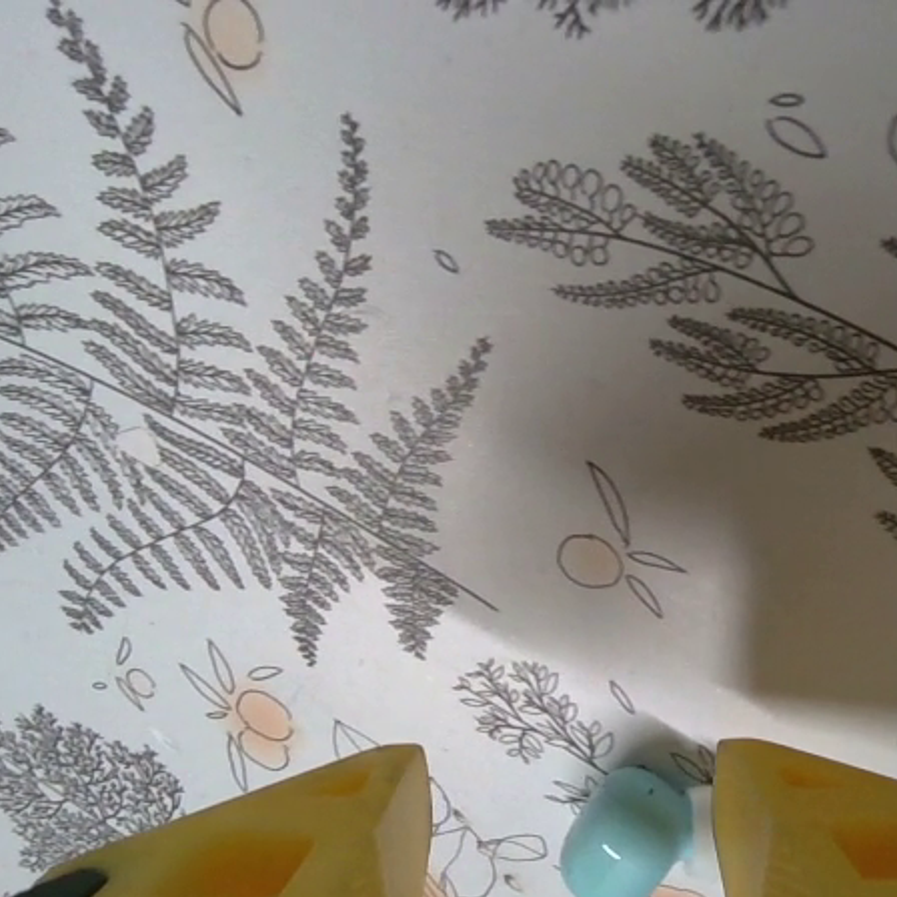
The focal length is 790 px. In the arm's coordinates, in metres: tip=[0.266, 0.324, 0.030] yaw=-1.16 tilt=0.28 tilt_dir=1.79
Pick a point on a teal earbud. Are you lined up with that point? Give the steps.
Teal earbud: at (627, 837)
Spot straight below the gripper: (603, 690)
Error right in the image ≈ 0.006 m
Error up in the image ≈ -0.017 m
Image right, in the arm's axes = (cos(yaw), sin(yaw)) = (cos(-1.16), sin(-1.16)) = (0.399, -0.917)
Image up, in the arm's axes = (-sin(yaw), cos(yaw)) = (0.917, 0.399)
Move = error right × image right + error up × image up = 0.006 × (0.399, -0.917) + (-0.017) × (0.917, 0.399) = (-0.013, -0.012) m
Target = tip + move = (0.266, 0.324) + (-0.013, -0.012) = (0.253, 0.312) m
Length of the move = √((-0.013)² + (-0.012)²) = 0.018 m
Lined up (within 0.02 m)? 0.018 < 0.02, so yes
